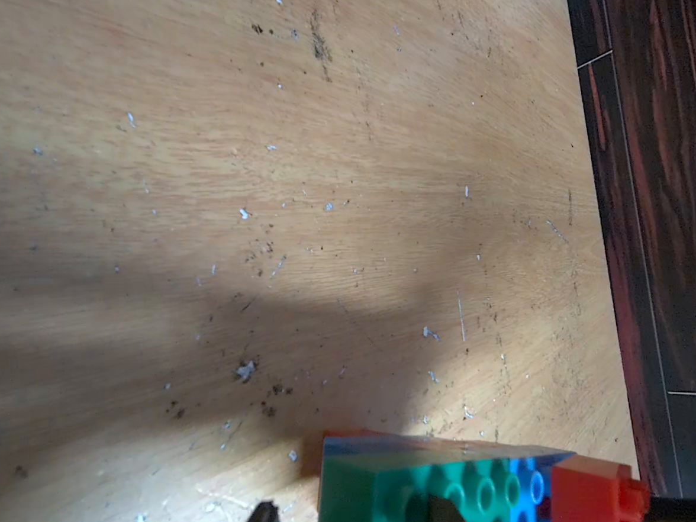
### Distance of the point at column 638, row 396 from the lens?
Roughly 56.1 cm

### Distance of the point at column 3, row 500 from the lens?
Roughly 9.6 cm

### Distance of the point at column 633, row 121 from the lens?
Roughly 56.0 cm

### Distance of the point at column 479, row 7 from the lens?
Roughly 35.6 cm

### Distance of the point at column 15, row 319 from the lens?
Roughly 10.5 cm

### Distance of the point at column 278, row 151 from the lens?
Roughly 17.7 cm

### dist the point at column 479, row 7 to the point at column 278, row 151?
Roughly 27.6 cm

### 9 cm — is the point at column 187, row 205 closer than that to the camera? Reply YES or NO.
NO

